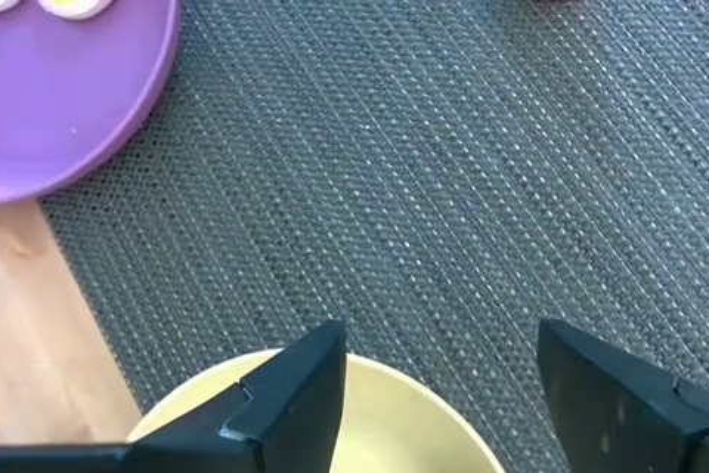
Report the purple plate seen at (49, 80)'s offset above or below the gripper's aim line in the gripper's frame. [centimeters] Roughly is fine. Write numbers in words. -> Up: six centimetres
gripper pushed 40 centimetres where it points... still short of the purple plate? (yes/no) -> No
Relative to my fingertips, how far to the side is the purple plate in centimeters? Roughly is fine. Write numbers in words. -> Left: twenty-one centimetres
